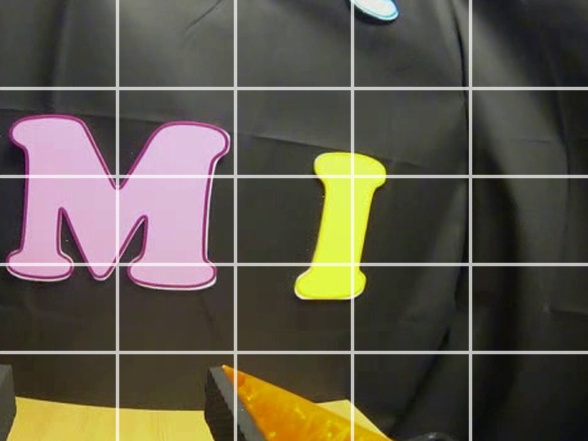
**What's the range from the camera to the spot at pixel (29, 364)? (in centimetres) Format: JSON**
{"answer_cm": 57.7}

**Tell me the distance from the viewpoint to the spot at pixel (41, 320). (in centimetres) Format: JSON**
{"answer_cm": 56.3}

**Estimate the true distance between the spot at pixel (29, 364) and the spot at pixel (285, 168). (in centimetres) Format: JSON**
{"answer_cm": 62.0}

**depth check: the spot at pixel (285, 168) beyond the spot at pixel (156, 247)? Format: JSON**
{"answer": true}

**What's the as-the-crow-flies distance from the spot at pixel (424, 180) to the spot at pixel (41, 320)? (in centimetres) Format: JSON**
{"answer_cm": 83.1}

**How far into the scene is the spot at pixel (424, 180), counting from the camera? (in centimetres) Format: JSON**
{"answer_cm": 87.1}

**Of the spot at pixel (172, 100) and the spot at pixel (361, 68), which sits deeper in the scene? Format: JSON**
{"answer": "spot at pixel (361, 68)"}

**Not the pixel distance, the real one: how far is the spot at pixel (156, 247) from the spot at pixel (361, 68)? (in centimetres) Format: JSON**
{"answer_cm": 58.1}

